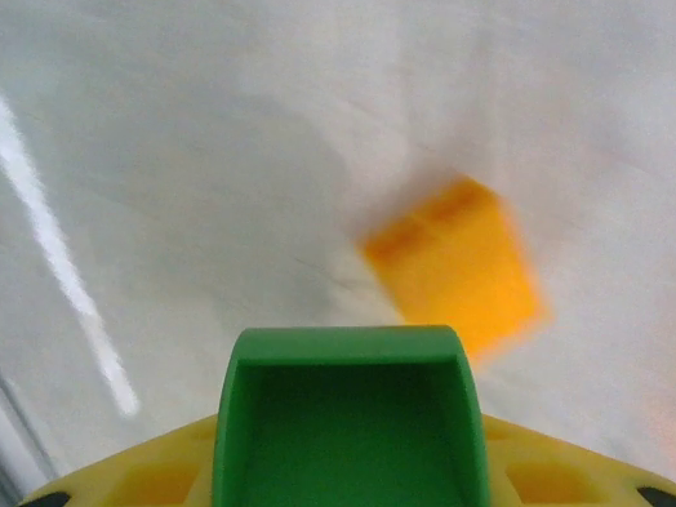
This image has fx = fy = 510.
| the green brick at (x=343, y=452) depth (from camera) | 8 cm |
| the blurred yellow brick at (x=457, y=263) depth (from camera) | 11 cm |
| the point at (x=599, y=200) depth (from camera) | 13 cm |
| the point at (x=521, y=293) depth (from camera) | 12 cm |
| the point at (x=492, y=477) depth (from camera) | 7 cm |
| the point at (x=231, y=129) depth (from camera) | 10 cm |
